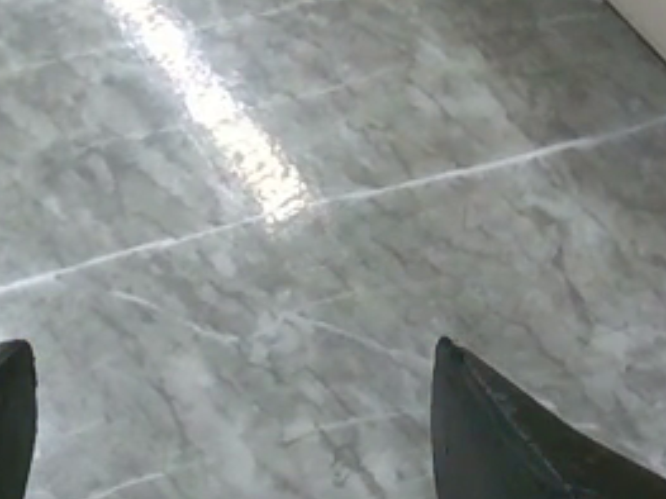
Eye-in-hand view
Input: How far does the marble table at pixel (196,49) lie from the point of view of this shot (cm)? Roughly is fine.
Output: 36
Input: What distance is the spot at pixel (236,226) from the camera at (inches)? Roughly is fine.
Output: 14
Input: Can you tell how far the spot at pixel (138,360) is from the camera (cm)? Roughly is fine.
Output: 33
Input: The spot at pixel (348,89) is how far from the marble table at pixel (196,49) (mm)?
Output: 57
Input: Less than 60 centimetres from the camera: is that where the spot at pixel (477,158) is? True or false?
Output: True
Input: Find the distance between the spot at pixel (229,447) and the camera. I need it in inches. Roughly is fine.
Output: 13
